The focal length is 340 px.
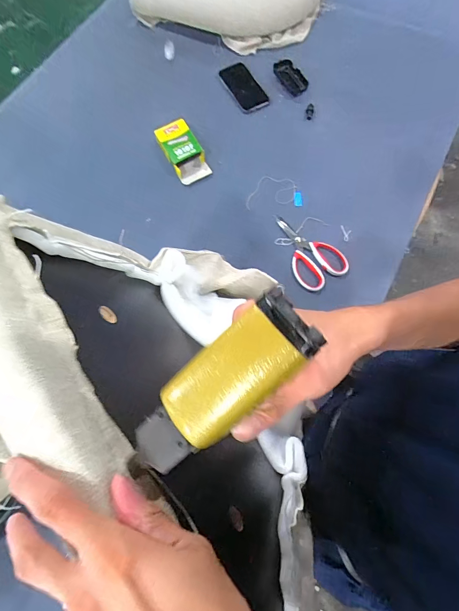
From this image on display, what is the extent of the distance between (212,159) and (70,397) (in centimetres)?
73.6

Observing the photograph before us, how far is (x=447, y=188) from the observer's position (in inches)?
64.67

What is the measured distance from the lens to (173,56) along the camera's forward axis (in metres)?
0.942

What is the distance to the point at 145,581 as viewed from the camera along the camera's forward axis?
16.4cm

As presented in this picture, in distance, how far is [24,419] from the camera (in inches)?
8.05

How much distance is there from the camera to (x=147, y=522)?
18.6cm

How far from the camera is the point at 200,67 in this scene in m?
0.942

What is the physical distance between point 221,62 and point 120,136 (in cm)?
37.3

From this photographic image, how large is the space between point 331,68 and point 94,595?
3.630ft

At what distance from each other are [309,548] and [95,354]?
348 millimetres

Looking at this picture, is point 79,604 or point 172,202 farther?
point 172,202

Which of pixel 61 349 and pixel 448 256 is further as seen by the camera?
pixel 448 256

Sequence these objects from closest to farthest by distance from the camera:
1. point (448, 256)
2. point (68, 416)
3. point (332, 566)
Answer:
1. point (68, 416)
2. point (332, 566)
3. point (448, 256)

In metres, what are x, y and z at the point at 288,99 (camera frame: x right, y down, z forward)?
(0.147, -0.519, 0.848)

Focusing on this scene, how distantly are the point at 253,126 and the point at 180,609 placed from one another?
0.934 meters

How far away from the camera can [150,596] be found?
0.530 feet

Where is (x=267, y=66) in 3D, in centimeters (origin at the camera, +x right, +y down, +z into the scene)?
(9.9, -63.2, 89.1)

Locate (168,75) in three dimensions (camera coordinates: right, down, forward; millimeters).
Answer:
(-172, -652, 957)

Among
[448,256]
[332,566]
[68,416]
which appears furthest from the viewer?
[448,256]

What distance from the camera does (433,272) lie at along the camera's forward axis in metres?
1.466

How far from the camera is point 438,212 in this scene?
161.3 cm

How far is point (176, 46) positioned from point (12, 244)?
953 mm

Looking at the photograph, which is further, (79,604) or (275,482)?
(275,482)
